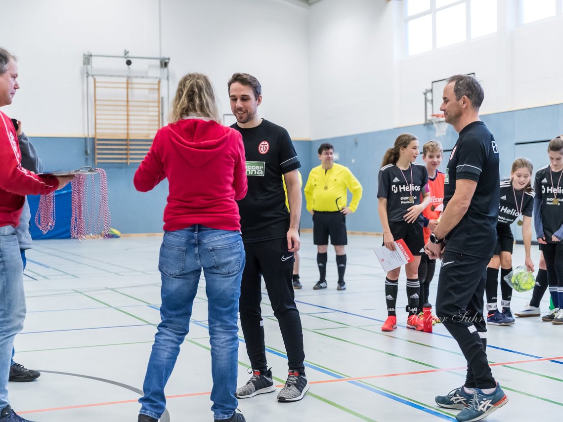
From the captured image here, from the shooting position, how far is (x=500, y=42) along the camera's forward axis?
14576 millimetres

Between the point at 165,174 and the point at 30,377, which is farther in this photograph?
the point at 30,377

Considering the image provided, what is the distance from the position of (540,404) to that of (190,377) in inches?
77.4

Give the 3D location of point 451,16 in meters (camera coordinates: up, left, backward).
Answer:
(4.98, -4.34, -16.06)

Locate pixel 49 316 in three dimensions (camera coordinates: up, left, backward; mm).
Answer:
(-981, 2159, -5848)

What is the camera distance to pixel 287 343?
3.47 metres

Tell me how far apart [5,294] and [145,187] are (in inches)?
29.8

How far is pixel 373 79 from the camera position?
18506mm

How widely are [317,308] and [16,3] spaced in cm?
1476

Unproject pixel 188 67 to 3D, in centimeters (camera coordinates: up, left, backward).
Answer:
(435, 283, -1903)

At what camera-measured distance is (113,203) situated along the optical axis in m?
18.4

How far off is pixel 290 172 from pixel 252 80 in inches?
21.0

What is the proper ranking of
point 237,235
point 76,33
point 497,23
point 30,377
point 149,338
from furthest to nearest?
point 76,33, point 497,23, point 149,338, point 30,377, point 237,235

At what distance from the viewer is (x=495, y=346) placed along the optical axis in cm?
461

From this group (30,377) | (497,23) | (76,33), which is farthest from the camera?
(76,33)

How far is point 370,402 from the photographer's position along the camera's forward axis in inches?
129

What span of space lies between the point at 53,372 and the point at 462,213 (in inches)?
103

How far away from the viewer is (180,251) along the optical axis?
2.73 m

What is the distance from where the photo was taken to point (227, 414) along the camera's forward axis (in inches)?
112

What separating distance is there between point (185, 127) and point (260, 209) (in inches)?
31.9

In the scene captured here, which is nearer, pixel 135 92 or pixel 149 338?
pixel 149 338

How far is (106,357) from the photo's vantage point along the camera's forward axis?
4278mm

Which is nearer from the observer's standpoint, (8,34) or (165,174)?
(165,174)
